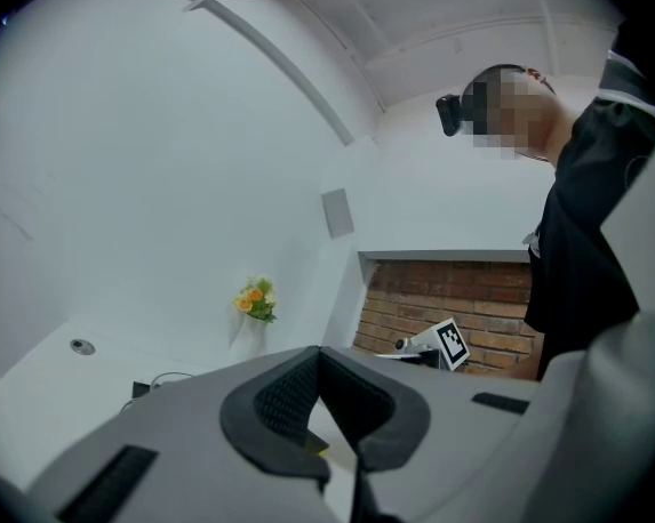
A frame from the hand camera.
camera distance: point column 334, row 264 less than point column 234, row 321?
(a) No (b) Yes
a
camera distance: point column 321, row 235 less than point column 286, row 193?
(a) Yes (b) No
b
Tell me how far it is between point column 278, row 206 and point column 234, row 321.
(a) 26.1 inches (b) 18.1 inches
b
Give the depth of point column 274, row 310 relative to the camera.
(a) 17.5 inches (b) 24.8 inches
b
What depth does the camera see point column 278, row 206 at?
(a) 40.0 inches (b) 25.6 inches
b
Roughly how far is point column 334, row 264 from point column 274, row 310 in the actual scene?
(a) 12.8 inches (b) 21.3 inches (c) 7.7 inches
a
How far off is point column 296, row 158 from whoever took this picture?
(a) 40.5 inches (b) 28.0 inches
b
